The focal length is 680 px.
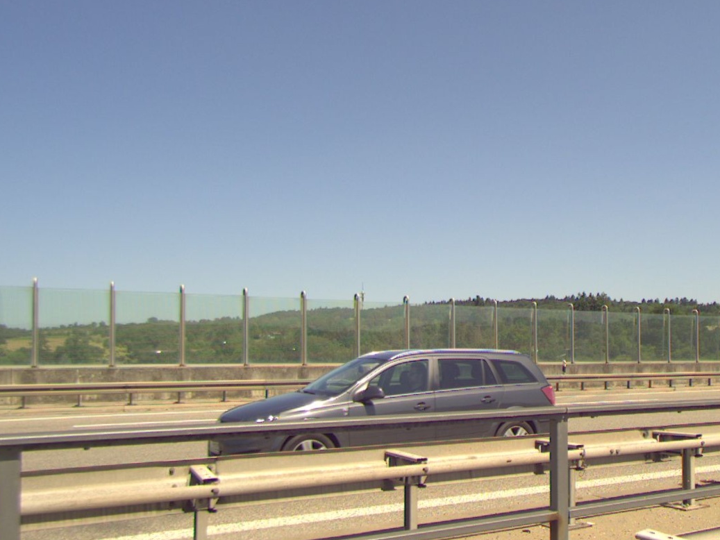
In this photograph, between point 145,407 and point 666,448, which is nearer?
point 666,448

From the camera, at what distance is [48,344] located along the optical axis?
21.5 metres

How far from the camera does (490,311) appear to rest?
27.5 metres

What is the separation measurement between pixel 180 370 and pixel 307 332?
4319mm

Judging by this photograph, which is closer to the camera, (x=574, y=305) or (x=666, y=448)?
(x=666, y=448)

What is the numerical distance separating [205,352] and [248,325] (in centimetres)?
160

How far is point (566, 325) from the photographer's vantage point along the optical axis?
29014 mm

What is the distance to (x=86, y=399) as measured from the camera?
68.3ft

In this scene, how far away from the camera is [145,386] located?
21108mm

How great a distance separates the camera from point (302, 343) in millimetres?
24679

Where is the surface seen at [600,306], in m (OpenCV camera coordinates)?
(10.97, 1.56, 29.98)

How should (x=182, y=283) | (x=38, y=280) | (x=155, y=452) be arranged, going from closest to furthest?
(x=155, y=452) < (x=38, y=280) < (x=182, y=283)

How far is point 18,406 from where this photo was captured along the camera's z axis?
19410 mm

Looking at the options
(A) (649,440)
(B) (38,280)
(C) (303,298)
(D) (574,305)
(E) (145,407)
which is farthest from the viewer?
(D) (574,305)

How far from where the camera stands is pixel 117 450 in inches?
429

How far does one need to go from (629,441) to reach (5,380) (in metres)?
18.5

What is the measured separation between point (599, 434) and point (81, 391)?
18289 millimetres

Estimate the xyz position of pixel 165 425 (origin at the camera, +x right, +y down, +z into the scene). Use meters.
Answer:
(-3.91, 3.08, 14.54)

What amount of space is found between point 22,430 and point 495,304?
712 inches

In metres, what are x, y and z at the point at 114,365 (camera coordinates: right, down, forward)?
(-7.32, 2.84, 22.02)

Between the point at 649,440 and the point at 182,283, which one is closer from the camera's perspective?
the point at 649,440

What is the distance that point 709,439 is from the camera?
5.44 metres

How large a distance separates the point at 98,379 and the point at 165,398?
192cm
